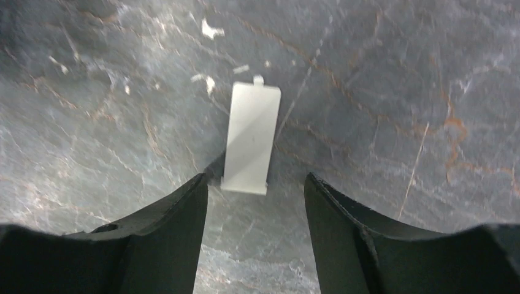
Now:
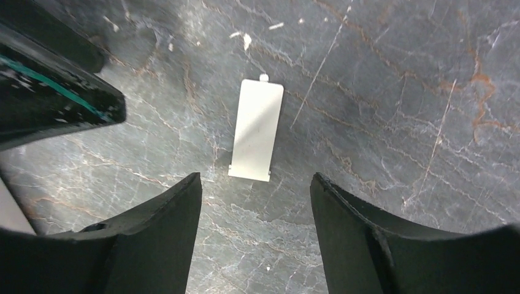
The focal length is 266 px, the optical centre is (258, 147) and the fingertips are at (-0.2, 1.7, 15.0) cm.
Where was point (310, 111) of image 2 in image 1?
[280, 155]
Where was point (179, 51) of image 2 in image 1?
[137, 93]
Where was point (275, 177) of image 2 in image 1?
[246, 219]
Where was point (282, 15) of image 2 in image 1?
[247, 58]
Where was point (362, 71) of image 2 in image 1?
[333, 115]
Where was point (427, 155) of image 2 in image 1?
[400, 195]
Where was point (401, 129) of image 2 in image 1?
[375, 171]
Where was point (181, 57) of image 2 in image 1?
[139, 100]
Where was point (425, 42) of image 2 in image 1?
[398, 86]
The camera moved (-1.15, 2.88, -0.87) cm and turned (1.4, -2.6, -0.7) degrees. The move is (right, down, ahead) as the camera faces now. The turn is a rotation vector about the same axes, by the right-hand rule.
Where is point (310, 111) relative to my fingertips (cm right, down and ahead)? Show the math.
Match in image 1: (280, 155)
Lens distortion: small
With the camera's turn undone = (280, 155) rotated by (-1.4, 2.6, 0.7) degrees = (292, 162)
Shift in y = 162 - 111 = 51 px
Pixels from centre = 162 - 147 = 15 px
Depth = (focal length * move down - pixels from centre * move ahead) / shift = (266 * 2.88 - 15 * (-0.87)) / 51 = (766.08 - (-13.05)) / 51 = 779.13 / 51 = 15.3 cm
Right of the camera = (x - centre x) * depth / focal length = (310 - 258) * 15.3 / 266 = 3.0 cm
Down from the camera = (y - centre y) * depth / focal length = (111 - 147) * 15.3 / 266 = -2.1 cm
From the fingertips = (right, down, depth) - fingertips = (3.0, -2.1, 15.3) - (-0.2, 1.7, 15.0) = (3.2, -3.8, 0.3) cm
Between the fingers? no
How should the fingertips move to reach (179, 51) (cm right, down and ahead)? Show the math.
Match in image 1: (137, 93)
Lens distortion: small
With the camera's turn undone = (137, 93) rotated by (-1.4, 2.6, 0.7) degrees = (152, 99)
Shift in y = 99 - 51 = 48 px
Pixels from centre = 99 - 147 = -48 px
Depth = (focal length * move down - pixels from centre * move ahead) / shift = (266 * 2.88 - (-48) * (-0.87)) / 48 = (766.08 - 41.76) / 48 = 724.32 / 48 = 15.1 cm
Right of the camera = (x - centre x) * depth / focal length = (179 - 258) * 15.1 / 266 = -4.5 cm
Down from the camera = (y - centre y) * depth / focal length = (51 - 147) * 15.1 / 266 = -5.4 cm
From the fingertips = (right, down, depth) - fingertips = (-4.5, -5.4, 15.1) - (-0.2, 1.7, 15.0) = (-4.3, -7.1, 0.1) cm
Between the fingers? no
